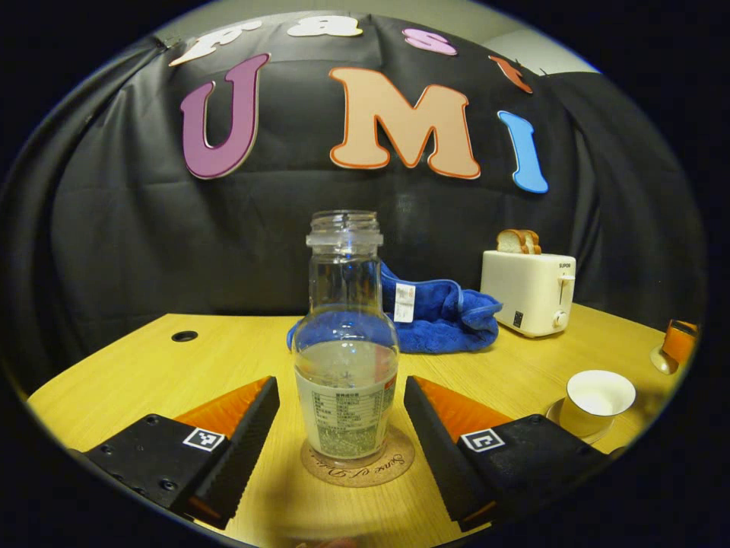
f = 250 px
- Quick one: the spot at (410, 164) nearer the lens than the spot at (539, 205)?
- yes
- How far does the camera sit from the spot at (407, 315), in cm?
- about 32.9 cm
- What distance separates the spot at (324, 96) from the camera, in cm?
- about 36.8 cm
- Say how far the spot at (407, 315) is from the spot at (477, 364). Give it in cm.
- about 12.5 cm
